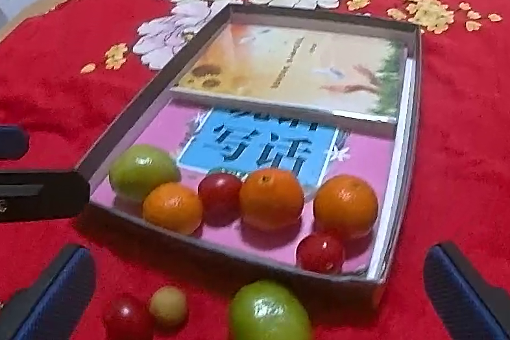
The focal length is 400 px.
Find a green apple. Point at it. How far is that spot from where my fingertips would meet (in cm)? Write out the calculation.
Where the fingertips would meet: at (265, 240), depth ≈ 12.9 cm
Green apple: at (143, 172), depth ≈ 26.3 cm
Ahead = object depth - fingertip depth = 26.3 - 12.9 = 13.4 cm
Right of the fingertips ≈ -8.2 cm
Down from the fingertips ≈ -0.8 cm
Distance = √(ahead² + right² + down²) = √(13.4² + (-8.2)² + (-0.8)²) = 15.7 cm
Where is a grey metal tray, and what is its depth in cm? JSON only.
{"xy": [405, 150], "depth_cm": 28.0}
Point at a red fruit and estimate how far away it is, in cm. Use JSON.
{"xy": [127, 322], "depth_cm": 20.5}
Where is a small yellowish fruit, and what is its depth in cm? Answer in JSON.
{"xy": [168, 303], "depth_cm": 21.6}
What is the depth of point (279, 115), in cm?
34.3
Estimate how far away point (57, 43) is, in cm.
48.2
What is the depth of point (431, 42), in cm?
40.4
